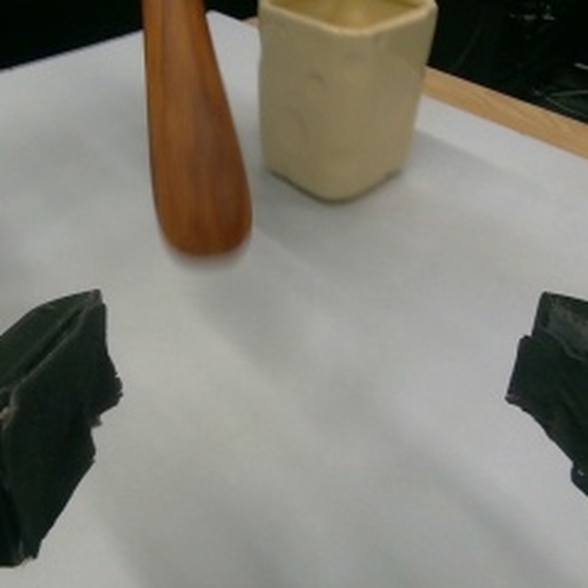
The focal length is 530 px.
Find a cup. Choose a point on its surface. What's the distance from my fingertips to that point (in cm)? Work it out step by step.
Where the fingertips would meet: pixel (303, 324), depth ≈ 11.2 cm
Cup: pixel (346, 47), depth ≈ 27.3 cm
Forward = object depth - fingertip depth = 27.3 - 11.2 = 16.1 cm
Right of the fingertips ≈ 3.5 cm
Down from the fingertips ≈ -13.3 cm
Total distance = sqrt(forward^2 + right^2 + down^2) = sqrt(16.1^2 + 3.5^2 + (-13.3)^2) = 21.2 cm
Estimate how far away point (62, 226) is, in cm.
33.8
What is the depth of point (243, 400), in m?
0.244
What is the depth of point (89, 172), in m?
0.382
